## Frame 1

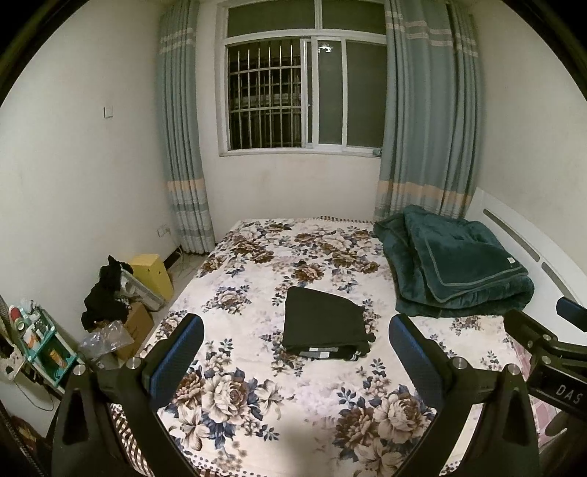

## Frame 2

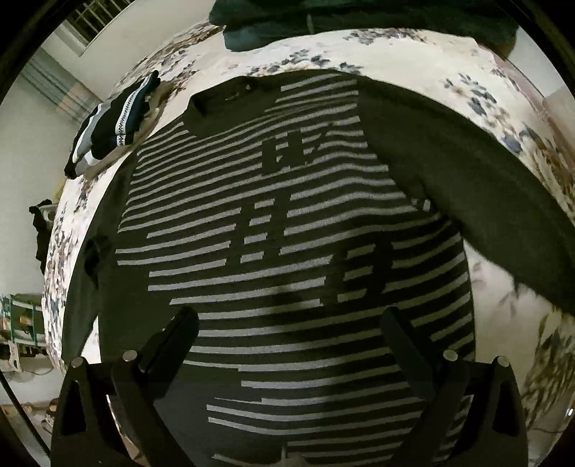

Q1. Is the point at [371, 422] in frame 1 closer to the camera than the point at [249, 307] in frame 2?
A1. No.

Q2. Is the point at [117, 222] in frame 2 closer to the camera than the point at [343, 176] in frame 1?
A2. Yes.

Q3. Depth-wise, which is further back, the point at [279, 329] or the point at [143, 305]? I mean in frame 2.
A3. The point at [143, 305].

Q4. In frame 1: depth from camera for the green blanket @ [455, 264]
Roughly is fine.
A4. 771 mm.

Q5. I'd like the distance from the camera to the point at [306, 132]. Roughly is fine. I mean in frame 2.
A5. 230 mm.

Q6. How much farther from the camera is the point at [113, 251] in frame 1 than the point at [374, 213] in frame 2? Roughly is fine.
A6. 1075 mm.

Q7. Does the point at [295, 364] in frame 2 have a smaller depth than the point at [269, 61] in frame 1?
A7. Yes.

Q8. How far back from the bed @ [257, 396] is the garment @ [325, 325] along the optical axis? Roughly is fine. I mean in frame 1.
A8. 148 mm.

